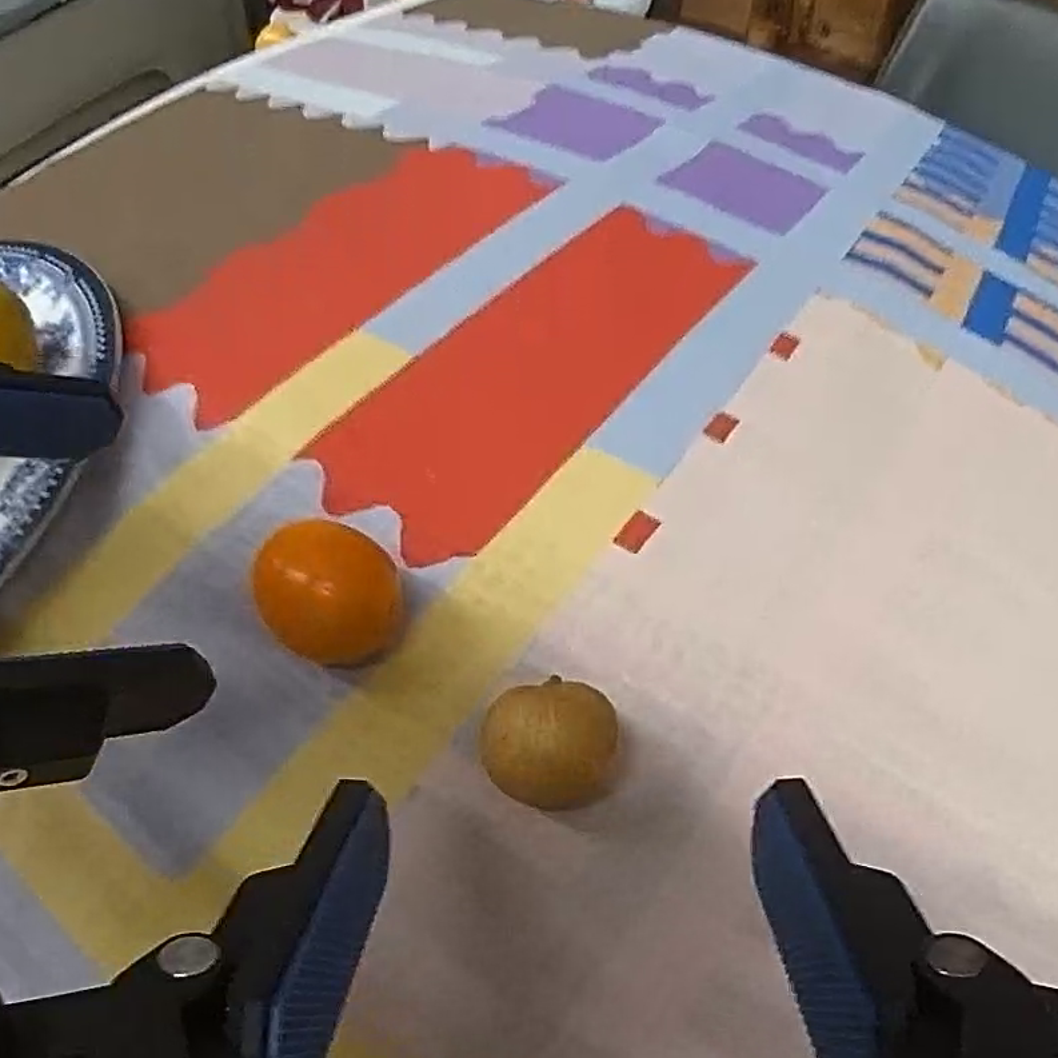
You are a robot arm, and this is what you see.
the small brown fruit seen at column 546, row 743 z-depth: 154 mm
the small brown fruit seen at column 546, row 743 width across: 27 mm
